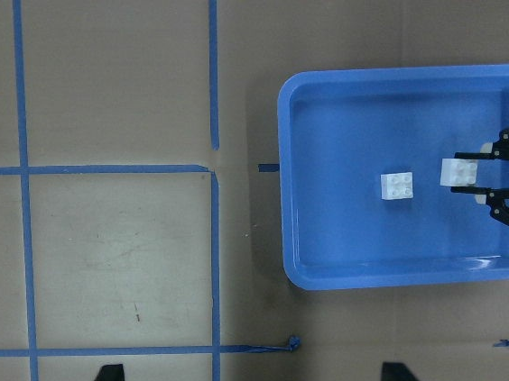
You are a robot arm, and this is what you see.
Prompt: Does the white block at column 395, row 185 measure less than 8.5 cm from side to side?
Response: yes

